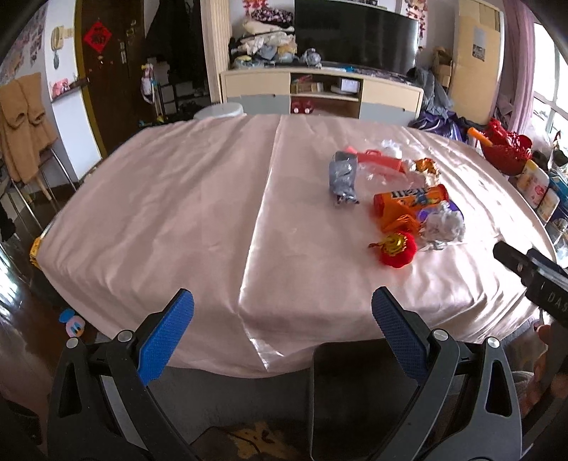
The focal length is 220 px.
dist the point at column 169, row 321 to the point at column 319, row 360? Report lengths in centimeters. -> 24.4 centimetres
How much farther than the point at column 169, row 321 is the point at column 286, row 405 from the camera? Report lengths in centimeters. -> 28.3 centimetres
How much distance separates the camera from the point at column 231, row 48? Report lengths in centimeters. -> 125.3 centimetres
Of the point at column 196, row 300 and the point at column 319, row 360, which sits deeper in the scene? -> The point at column 319, row 360
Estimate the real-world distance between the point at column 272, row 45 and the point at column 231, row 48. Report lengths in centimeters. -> 33.1 centimetres
